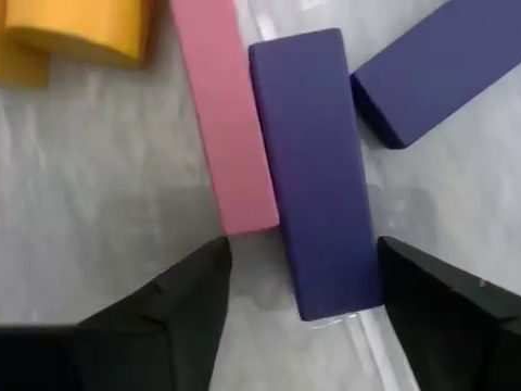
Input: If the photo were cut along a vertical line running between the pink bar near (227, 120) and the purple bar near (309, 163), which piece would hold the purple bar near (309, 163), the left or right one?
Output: right
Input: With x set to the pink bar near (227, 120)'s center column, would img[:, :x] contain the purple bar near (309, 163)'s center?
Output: no
